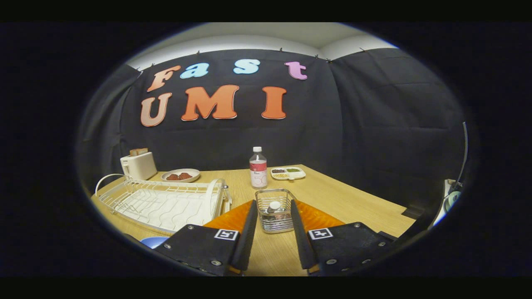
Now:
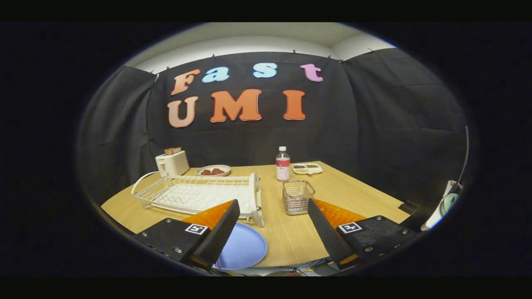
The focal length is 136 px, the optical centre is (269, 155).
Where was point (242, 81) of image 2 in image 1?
[221, 77]
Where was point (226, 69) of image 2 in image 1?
[206, 65]
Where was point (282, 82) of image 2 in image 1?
[263, 78]
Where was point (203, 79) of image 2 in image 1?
[181, 76]
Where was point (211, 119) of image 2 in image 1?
[182, 117]
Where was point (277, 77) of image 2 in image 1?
[258, 73]
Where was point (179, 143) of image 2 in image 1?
[149, 144]
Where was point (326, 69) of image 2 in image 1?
[311, 67]
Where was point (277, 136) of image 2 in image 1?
[253, 136]
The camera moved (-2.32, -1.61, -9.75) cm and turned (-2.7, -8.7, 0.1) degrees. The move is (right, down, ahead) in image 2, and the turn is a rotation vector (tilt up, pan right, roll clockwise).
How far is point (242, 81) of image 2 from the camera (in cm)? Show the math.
Same point in image 1: (221, 77)
Lens distortion: too large to triangulate
Depth by eye ≈ 76.5 cm
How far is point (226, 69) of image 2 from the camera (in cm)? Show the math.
Same point in image 1: (206, 65)
Lens distortion: too large to triangulate
Depth by eye ≈ 73.4 cm
